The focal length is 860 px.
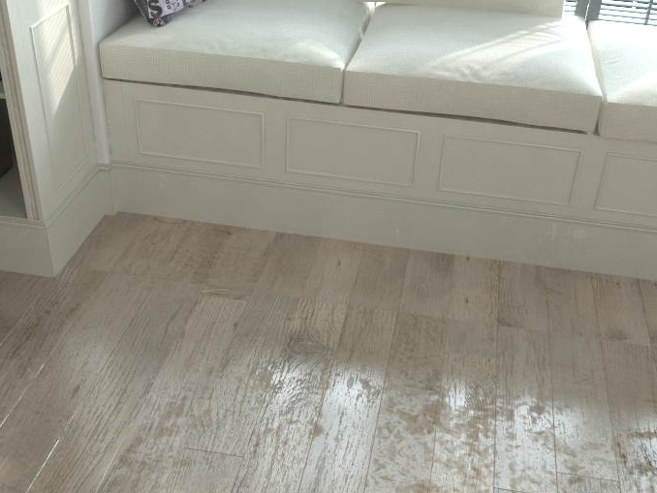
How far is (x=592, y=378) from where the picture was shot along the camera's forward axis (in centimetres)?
239

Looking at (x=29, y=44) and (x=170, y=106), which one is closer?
(x=29, y=44)

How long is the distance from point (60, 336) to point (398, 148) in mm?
1170

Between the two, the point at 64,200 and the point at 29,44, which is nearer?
the point at 29,44

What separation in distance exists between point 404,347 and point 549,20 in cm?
131

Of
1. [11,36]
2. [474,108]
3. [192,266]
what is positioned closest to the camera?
[11,36]

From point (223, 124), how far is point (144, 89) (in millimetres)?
272

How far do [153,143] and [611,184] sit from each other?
1493mm

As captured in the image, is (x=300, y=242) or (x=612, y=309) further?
(x=300, y=242)

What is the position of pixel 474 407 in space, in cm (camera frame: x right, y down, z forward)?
(39, 43, 227)

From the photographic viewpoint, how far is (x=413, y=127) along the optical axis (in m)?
2.69

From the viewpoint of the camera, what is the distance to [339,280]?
2.75 meters

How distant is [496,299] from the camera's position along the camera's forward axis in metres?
2.69

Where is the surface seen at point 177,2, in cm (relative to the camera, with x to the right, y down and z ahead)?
(-49, -79, 282)

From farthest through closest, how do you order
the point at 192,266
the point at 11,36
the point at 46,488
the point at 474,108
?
the point at 192,266 > the point at 474,108 > the point at 11,36 > the point at 46,488

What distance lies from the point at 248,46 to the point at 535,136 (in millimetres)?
930

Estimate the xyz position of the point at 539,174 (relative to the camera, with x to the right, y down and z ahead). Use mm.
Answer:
(665, -226, 2697)

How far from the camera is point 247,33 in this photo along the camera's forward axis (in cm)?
275

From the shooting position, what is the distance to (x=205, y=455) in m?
2.10

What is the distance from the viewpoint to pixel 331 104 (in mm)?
2707

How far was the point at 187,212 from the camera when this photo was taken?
3.00m

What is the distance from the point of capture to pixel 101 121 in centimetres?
285

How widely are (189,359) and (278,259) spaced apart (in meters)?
0.57
